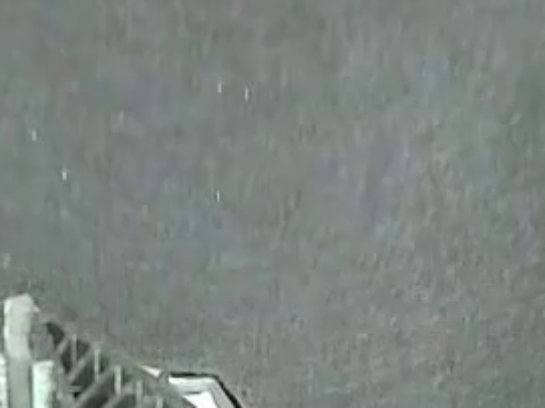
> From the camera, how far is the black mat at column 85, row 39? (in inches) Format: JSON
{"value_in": 7.5}
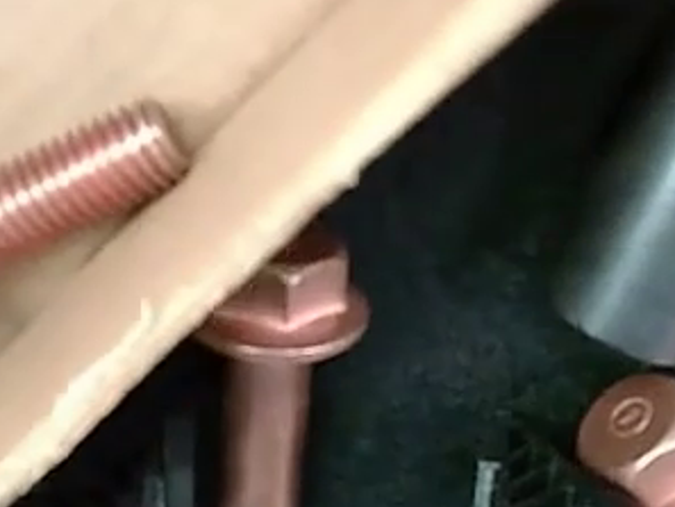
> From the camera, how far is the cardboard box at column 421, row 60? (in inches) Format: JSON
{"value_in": 3.0}
